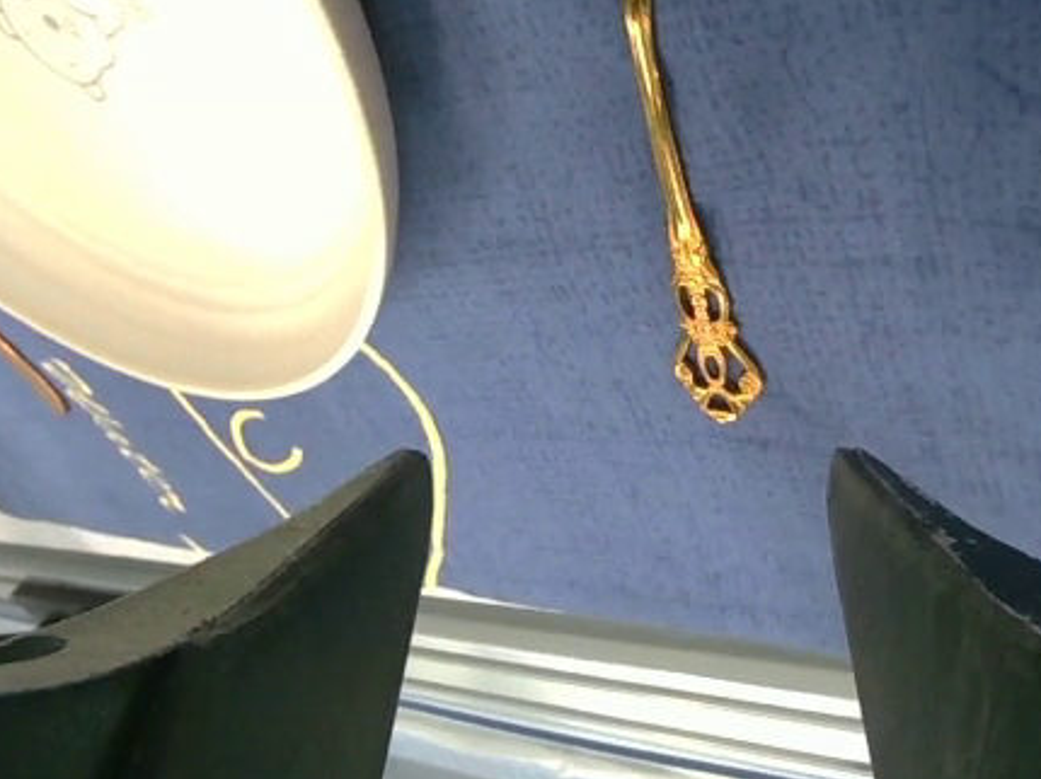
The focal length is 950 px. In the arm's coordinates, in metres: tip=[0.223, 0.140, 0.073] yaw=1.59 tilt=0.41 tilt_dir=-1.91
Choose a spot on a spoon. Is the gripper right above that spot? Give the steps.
Spoon: pixel (647, 35)
Spot straight below the gripper: (736, 264)
Error right in the picture ≈ -0.017 m
Error up in the picture ≈ 0.047 m
Picture right, in the arm's axes = (cos(yaw), sin(yaw)) = (cos(1.59), sin(1.59)) = (-0.019, 1.000)
Picture up, in the arm's axes = (-sin(yaw), cos(yaw)) = (-1.000, -0.019)
Move = error right × picture right + error up × picture up = -0.017 × (-0.019, 1.000) + 0.047 × (-1.000, -0.019) = (-0.047, -0.018) m
Target = tip + move = (0.223, 0.140) + (-0.047, -0.018) = (0.176, 0.122) m
Length of the move = √((-0.047)² + (-0.018)²) = 0.050 m
Lined up (within 0.02 m)? 0.050 ≥ 0.02, so no
